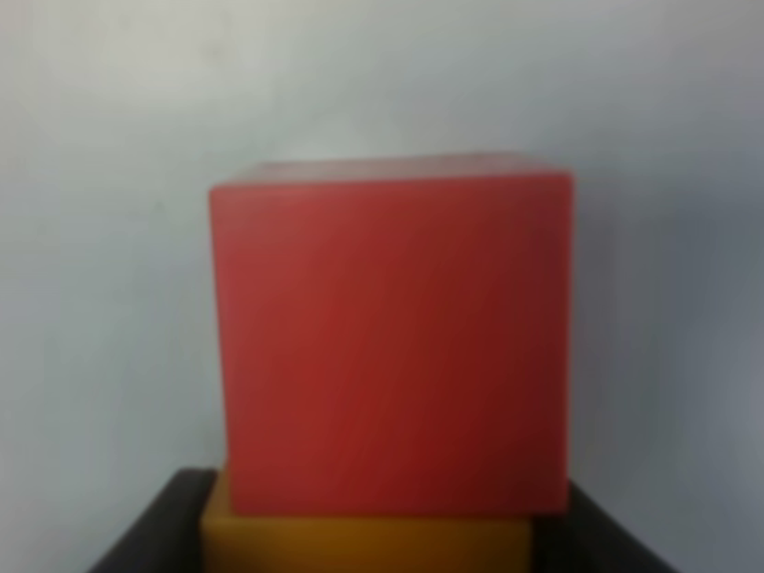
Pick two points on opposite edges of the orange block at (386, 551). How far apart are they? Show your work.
Real size ≈ 3.9 cm
Endpoints: (204, 551), (529, 551)
Apparent size = 529 - 204 = 325 px
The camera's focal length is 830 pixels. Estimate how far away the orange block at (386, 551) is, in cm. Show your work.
Depth = focal length · real size / apparent size = 830 · 3.9 / 325 = 10.0 cm
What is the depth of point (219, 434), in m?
0.133
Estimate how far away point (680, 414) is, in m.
0.132
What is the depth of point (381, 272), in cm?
8.9
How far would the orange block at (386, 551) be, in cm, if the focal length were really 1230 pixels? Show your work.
Depth = focal length · real size / apparent size = 1230 · 3.9 / 325 = 14.8 cm
